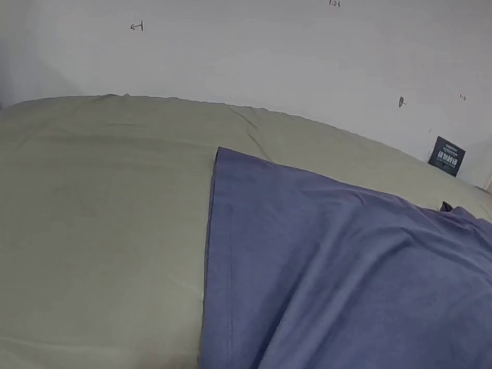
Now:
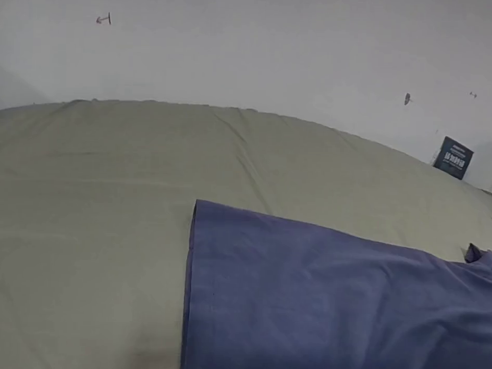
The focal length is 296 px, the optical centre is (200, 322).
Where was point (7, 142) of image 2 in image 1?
[57, 117]
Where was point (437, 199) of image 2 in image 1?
[420, 178]
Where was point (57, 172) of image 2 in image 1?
[109, 134]
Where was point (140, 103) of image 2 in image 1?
[167, 99]
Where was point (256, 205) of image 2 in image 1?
[263, 159]
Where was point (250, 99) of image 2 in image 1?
[261, 101]
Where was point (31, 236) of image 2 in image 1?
[95, 163]
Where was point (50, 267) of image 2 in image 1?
[114, 177]
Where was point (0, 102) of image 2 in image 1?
[39, 93]
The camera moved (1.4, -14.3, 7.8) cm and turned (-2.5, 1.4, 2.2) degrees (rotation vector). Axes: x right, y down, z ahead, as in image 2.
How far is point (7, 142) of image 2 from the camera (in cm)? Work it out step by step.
In image 1: (57, 117)
Lens distortion: too large to triangulate
Estimated depth ≈ 44.9 cm
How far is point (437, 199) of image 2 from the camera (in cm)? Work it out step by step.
In image 1: (420, 178)
Lens distortion: too large to triangulate
Estimated depth ≈ 48.4 cm
